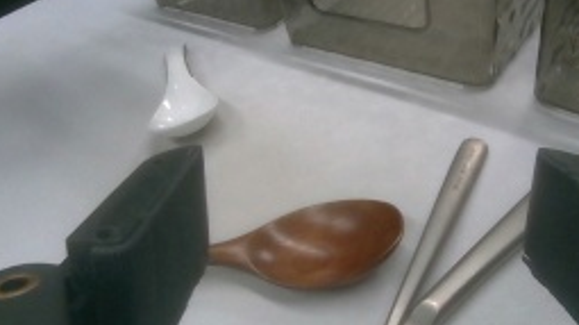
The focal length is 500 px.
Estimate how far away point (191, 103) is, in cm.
29.7
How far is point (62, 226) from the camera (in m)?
0.256
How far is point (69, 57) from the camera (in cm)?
40.4
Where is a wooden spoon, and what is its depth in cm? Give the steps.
Location: (314, 251)
Opposite edges: (305, 207), (305, 287)
Size in pixels = 287 - 207 = 80 px
True size ≈ 3.3 cm
Distance = focal length × true size / size in pixels = 500 × 3.3 / 80 = 20.6 cm
